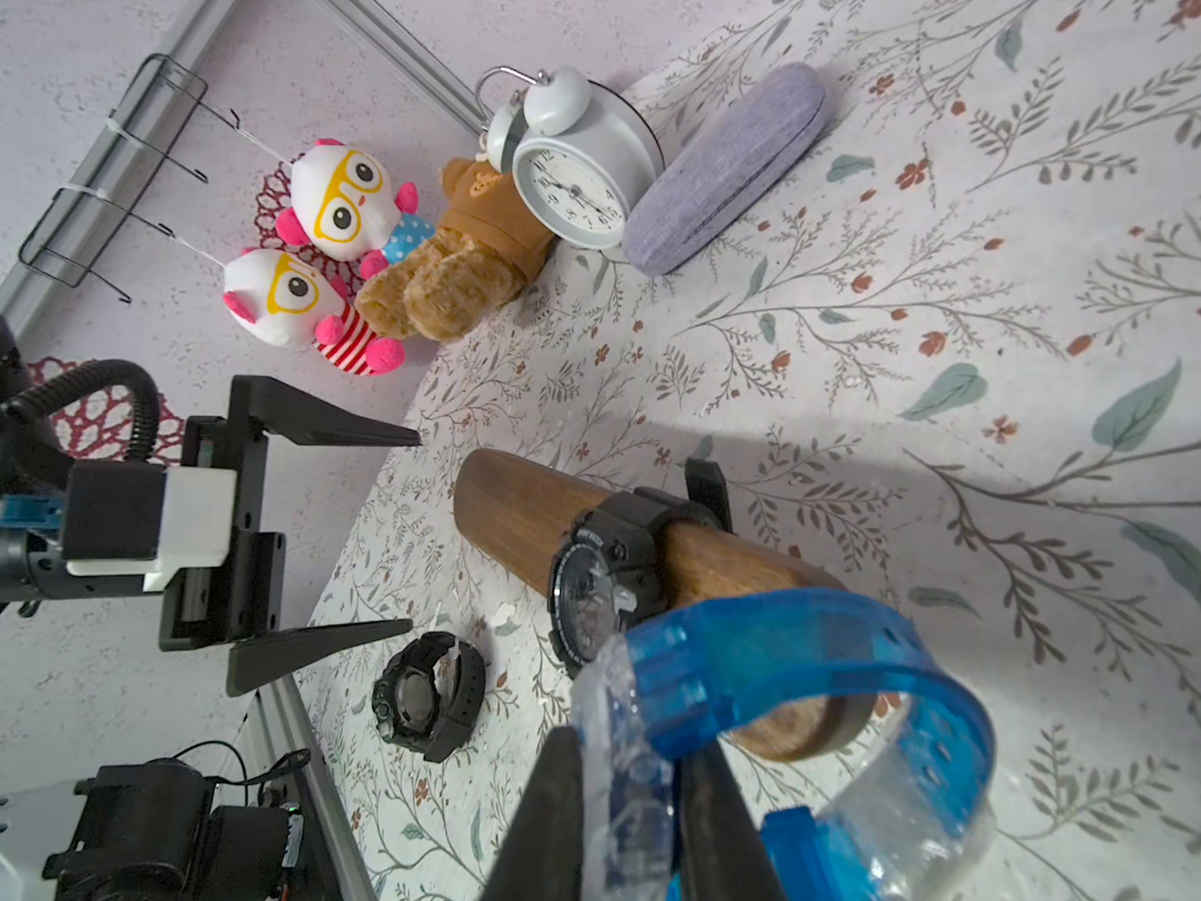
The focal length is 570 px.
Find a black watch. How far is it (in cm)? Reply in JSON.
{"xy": [430, 727], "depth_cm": 39.3}
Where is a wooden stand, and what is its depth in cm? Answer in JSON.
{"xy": [731, 561], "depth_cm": 17.3}
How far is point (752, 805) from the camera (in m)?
0.22
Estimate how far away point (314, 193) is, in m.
0.65
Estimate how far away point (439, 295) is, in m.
0.49
